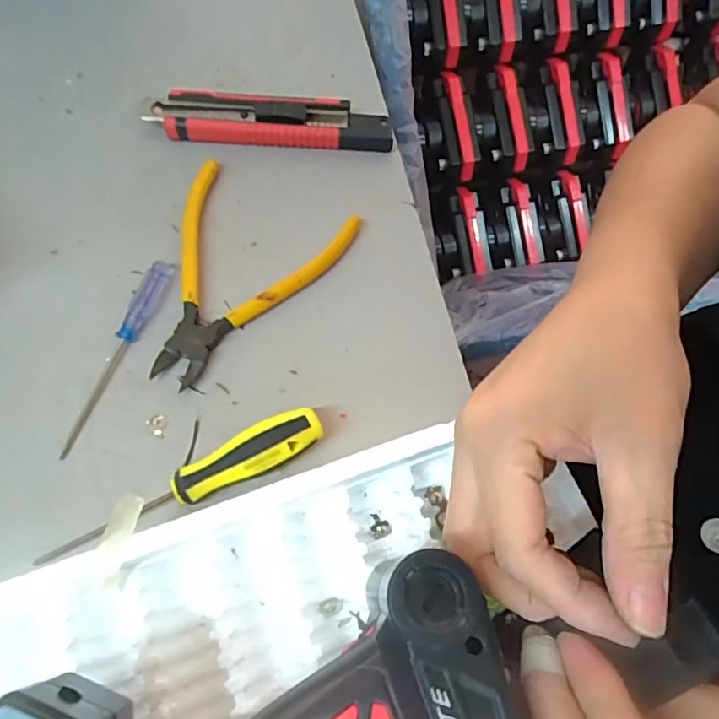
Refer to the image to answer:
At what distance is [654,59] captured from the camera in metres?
0.750

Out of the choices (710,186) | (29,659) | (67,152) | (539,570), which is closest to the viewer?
(539,570)

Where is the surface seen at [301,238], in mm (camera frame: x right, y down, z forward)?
(-37, -78, 351)

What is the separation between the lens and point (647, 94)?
2.511ft

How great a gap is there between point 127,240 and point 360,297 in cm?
15.2

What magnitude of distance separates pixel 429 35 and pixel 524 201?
9.80 inches

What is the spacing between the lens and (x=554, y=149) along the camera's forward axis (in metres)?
0.759

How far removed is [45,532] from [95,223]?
0.188 m

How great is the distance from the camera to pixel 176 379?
30.9cm

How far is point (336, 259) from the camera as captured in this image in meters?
0.337

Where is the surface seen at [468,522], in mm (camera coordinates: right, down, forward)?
(38, 57, 190)

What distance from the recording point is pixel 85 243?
339mm

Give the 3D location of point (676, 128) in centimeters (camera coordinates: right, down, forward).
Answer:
(17.5, -12.7, 29.9)

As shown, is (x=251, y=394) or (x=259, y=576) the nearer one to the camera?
(x=259, y=576)

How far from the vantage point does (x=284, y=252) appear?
0.346 metres

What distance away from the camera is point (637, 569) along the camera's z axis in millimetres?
165

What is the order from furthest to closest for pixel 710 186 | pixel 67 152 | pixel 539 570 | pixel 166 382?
pixel 67 152 > pixel 166 382 > pixel 710 186 > pixel 539 570

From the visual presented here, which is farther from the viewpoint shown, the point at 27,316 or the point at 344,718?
the point at 27,316

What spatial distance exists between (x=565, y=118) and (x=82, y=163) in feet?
2.109

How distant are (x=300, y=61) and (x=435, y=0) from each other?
37.5cm

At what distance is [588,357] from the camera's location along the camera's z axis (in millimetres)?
177

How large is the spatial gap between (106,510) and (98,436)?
4.2 centimetres

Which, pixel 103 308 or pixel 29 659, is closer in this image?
pixel 29 659
